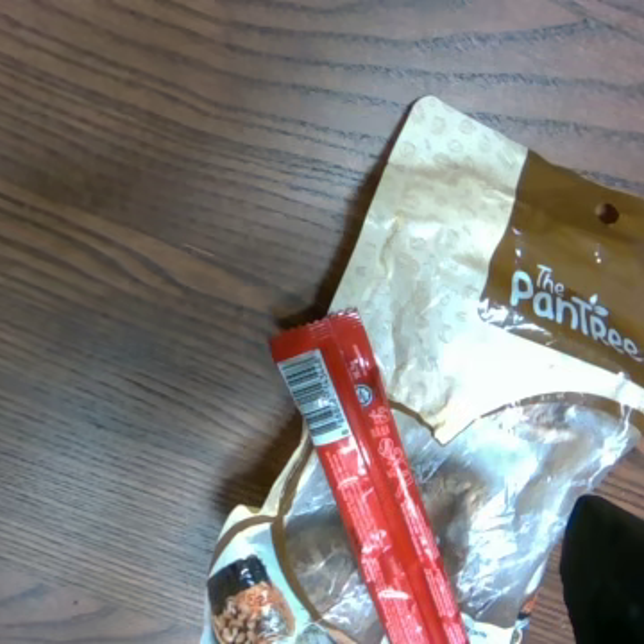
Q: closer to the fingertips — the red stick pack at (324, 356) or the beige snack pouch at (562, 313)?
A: red stick pack
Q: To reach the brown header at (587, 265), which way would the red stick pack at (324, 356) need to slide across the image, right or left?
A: right
